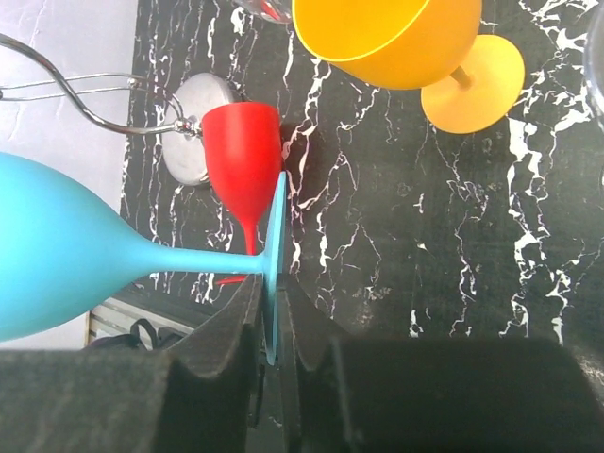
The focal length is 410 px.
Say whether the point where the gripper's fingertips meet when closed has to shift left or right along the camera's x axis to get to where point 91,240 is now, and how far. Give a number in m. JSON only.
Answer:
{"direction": "left", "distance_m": 0.061}

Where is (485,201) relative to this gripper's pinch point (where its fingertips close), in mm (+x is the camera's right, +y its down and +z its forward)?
(153, -38, 163)

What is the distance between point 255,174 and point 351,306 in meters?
0.15

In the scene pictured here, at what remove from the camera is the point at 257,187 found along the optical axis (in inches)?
15.45

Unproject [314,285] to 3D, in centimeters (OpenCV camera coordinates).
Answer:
(1.2, 5.8, 40.2)

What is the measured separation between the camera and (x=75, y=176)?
0.66 meters

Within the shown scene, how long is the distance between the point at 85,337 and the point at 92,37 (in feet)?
1.70

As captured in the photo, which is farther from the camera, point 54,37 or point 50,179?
point 54,37

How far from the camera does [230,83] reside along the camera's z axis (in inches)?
19.61

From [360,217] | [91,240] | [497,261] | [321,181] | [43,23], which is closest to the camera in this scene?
[91,240]

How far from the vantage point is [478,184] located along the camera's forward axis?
0.32 metres

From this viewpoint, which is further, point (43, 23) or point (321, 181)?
point (43, 23)

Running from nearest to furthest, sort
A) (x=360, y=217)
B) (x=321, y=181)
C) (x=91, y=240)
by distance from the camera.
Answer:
(x=91, y=240)
(x=360, y=217)
(x=321, y=181)

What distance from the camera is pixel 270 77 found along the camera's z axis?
45.8cm

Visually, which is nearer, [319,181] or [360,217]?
[360,217]

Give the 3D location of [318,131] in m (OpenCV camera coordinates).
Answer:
(0.016, -0.095, 0.412)

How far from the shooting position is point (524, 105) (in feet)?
0.98

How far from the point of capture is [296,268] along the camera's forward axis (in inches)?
16.47

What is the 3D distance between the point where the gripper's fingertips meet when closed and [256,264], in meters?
0.009

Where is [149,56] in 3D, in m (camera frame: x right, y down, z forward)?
(-0.239, -0.267, 0.626)

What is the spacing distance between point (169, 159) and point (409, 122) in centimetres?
32.3

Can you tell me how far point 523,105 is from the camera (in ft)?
0.98

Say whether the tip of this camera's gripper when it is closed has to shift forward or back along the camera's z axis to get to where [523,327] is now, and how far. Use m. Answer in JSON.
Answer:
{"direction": "forward", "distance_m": 0.142}

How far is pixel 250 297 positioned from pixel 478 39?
0.30 metres

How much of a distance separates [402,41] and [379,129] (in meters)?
0.19

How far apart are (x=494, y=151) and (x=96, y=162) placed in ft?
2.06

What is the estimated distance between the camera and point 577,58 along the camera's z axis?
28.2cm
